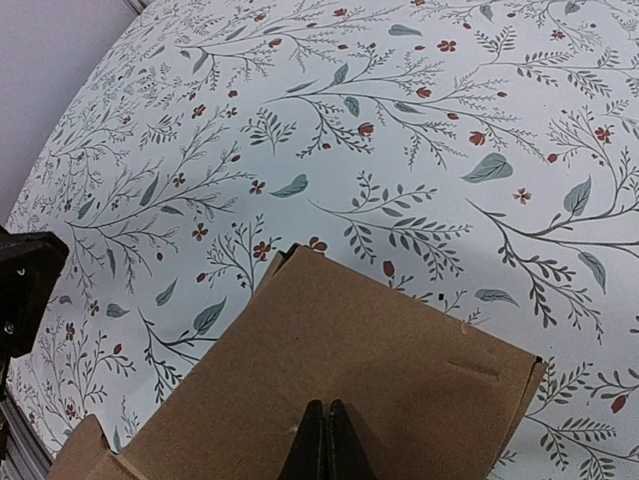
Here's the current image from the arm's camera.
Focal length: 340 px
At which pixel can you see the top panel, and how far away, in cm? Not visible? Then just say none.
[339, 351], 10.7 cm
